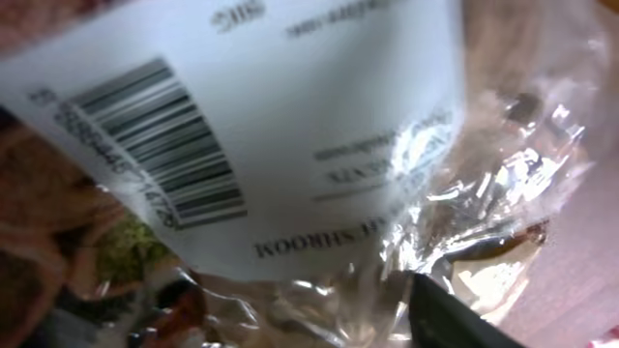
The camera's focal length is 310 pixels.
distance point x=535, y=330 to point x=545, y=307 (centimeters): 2.4
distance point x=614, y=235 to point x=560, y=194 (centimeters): 7.0
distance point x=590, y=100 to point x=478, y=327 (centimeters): 10.5
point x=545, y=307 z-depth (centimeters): 19.3
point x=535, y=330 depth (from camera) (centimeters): 20.6
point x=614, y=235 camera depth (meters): 0.171
